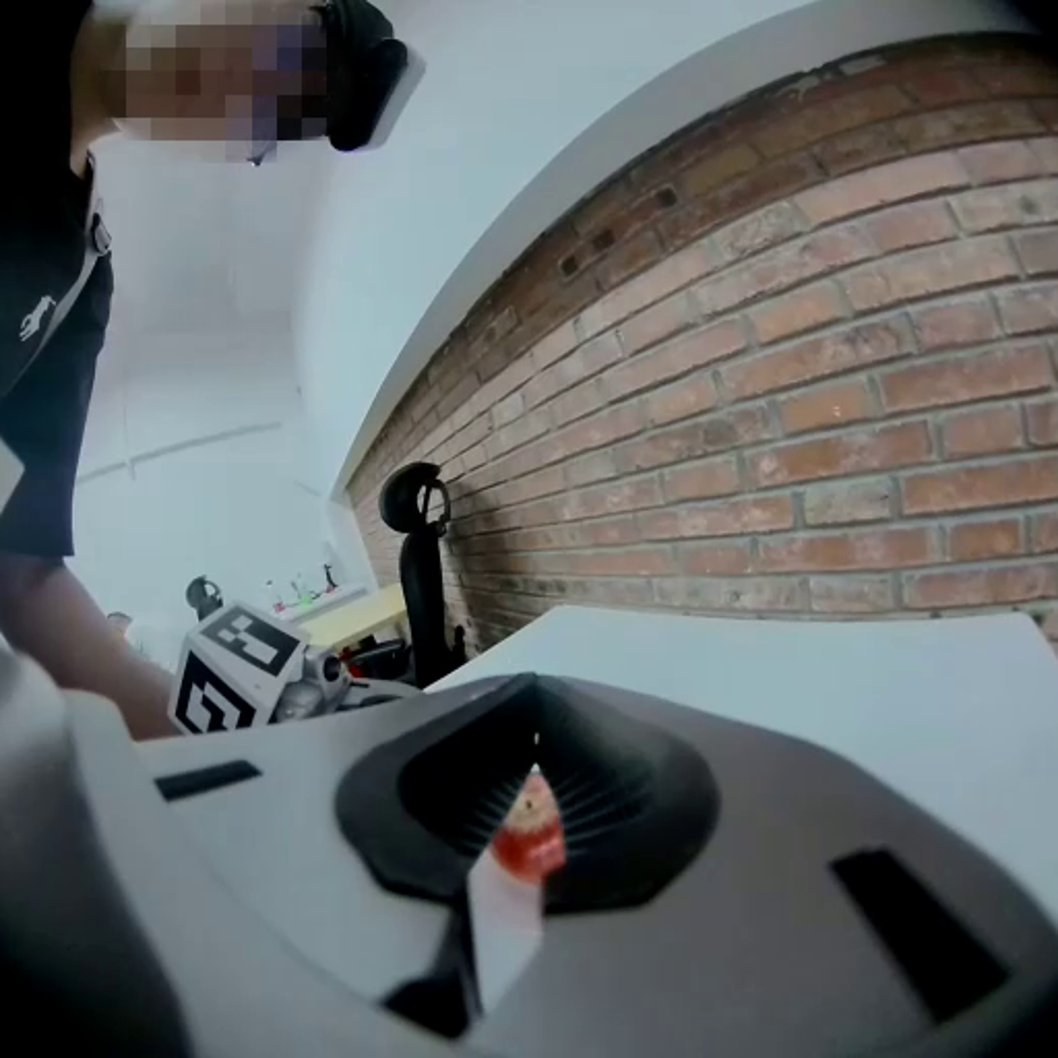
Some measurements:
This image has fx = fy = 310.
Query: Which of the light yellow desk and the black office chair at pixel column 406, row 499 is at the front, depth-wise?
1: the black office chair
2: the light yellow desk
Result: 1
